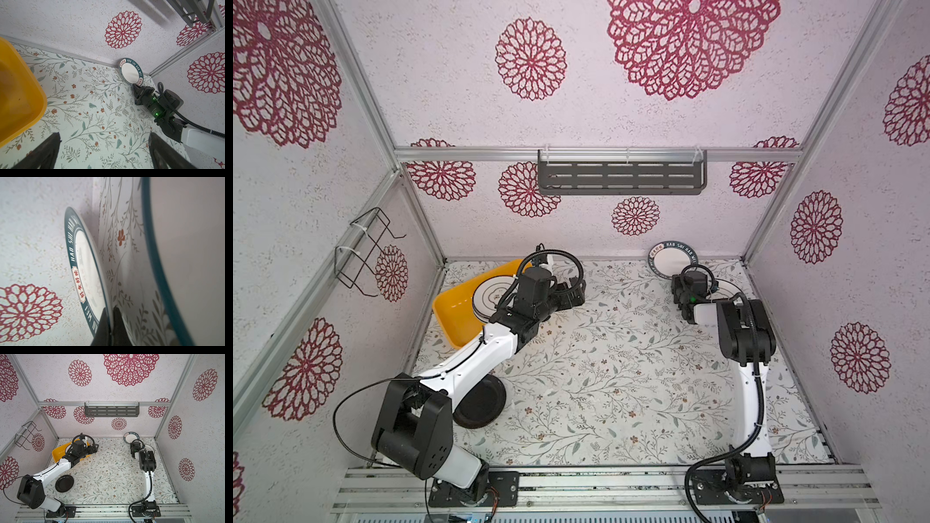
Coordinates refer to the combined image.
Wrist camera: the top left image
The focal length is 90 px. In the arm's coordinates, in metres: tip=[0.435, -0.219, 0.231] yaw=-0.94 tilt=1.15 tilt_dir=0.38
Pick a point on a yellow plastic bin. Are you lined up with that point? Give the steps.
Yellow plastic bin: at (20, 95)
Going straight down, the gripper lands at: (62, 149)
Offset right in the picture ≈ -0.139 m
Offset up in the picture ≈ 0.118 m
Picture right, in the arm's axes = (cos(yaw), sin(yaw)) = (cos(-0.94), sin(-0.94)) = (0.590, -0.808)
Picture up, in the arm's axes = (-sin(yaw), cos(yaw)) = (0.808, 0.590)
Move = offset right × picture right + offset up × picture up = -0.139 × (0.590, -0.808) + 0.118 × (0.808, 0.590) = (0.013, 0.182) m
New position = tip + move = (0.435, -0.219) + (0.013, 0.182) = (0.448, -0.037) m
Distance to move = √(0.013² + 0.182²) = 0.182 m
Lined up (within 0.02 m)? 0.182 ≥ 0.02, so no
